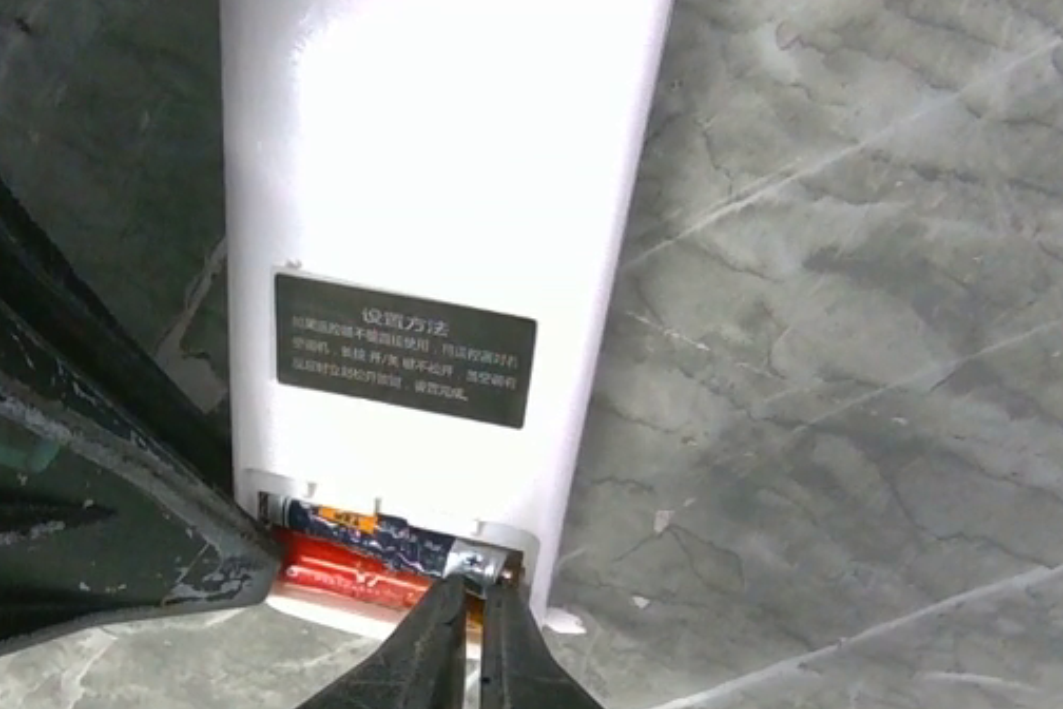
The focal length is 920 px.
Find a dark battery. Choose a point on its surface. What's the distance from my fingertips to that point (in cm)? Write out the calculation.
Where the fingertips would meet: at (472, 598), depth ≈ 14.9 cm
Dark battery: at (408, 549), depth ≈ 14.7 cm
Ahead = object depth − fingertip depth = 14.7 − 14.9 = -0.2 cm
Right of the fingertips ≈ -1.0 cm
Down from the fingertips ≈ -0.8 cm
Distance = √(ahead² + right² + down²) = √((-0.2)² + (-1.0)² + (-0.8)²) = 1.3 cm
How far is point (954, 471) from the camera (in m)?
0.141
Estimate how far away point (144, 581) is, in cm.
13.7
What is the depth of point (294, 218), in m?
0.121
